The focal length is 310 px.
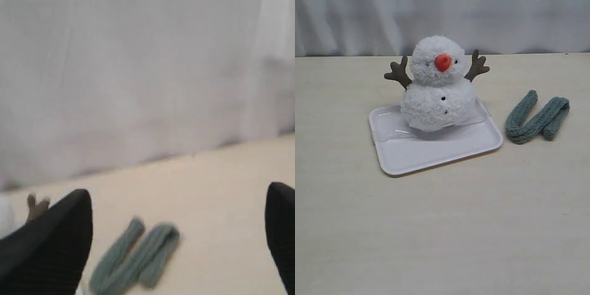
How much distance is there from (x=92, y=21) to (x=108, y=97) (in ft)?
0.52

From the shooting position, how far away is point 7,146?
0.72 metres

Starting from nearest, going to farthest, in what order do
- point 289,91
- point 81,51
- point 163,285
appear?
1. point 163,285
2. point 81,51
3. point 289,91

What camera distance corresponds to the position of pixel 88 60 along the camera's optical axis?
2.051ft

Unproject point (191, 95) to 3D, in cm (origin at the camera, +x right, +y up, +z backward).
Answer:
(10.0, 11.9, -70.1)

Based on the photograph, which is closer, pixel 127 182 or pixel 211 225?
pixel 211 225

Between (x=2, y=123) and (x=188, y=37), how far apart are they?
17.02 inches

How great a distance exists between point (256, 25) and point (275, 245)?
62.4 centimetres

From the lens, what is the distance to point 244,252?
0.53m

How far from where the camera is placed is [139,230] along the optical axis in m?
0.59

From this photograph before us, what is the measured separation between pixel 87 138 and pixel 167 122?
0.619 ft

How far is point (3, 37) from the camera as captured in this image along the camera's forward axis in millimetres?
583

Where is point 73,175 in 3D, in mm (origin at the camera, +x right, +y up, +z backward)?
(-182, -69, -785)

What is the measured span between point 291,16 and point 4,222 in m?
0.66

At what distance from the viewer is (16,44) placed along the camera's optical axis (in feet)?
1.94

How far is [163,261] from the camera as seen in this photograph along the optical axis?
0.53 metres

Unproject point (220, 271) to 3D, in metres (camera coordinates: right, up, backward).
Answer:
(0.119, -0.202, -0.509)

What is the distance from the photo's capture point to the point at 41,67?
623mm

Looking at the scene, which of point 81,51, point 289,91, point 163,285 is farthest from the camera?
point 289,91

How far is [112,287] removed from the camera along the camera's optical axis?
1.665 feet

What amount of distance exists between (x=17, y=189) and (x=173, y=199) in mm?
390

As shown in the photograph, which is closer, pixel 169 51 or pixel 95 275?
pixel 95 275

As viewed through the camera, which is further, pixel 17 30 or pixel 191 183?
pixel 191 183
